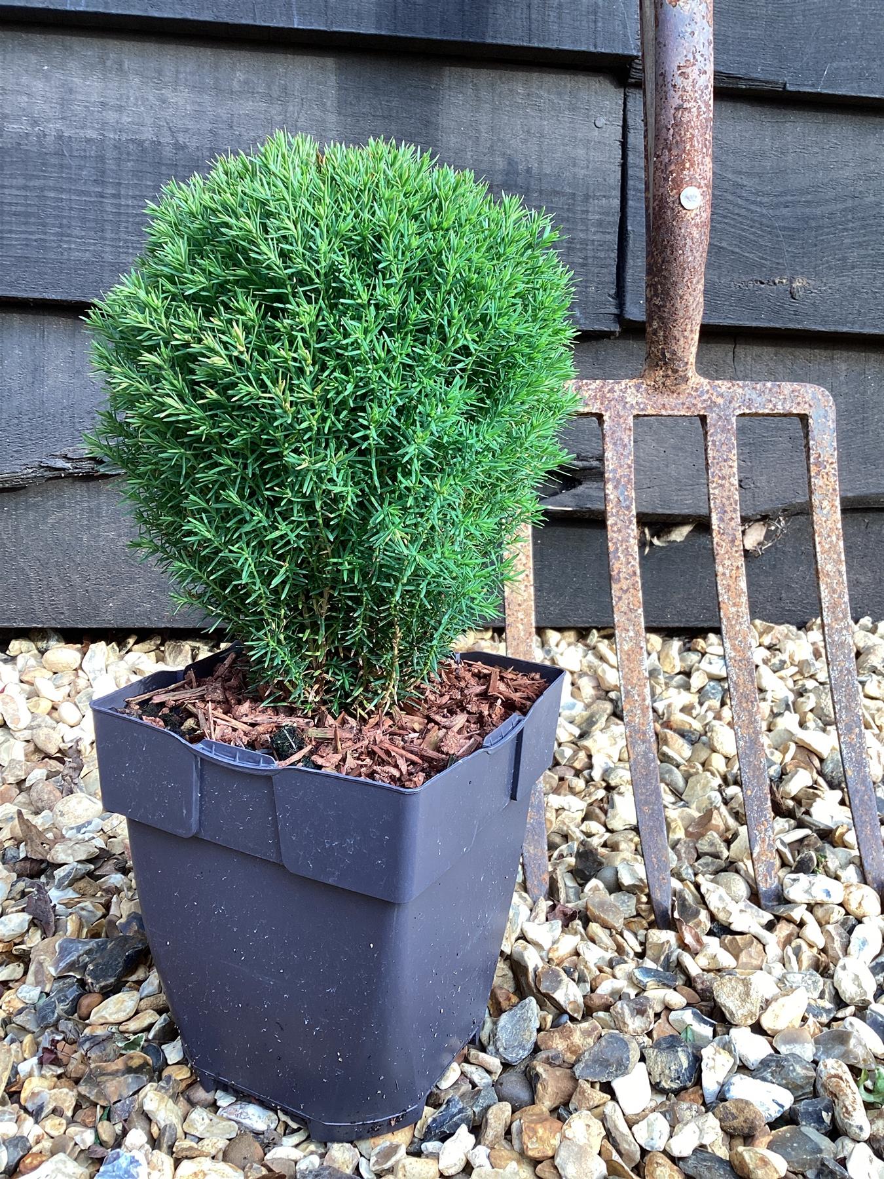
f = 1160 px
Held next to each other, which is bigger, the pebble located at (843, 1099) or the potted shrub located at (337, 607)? the potted shrub
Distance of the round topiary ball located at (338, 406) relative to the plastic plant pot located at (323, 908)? 214 mm
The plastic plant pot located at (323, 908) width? 199 mm
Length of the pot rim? 210 mm
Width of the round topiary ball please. 236 mm
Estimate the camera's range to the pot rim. 487 mm
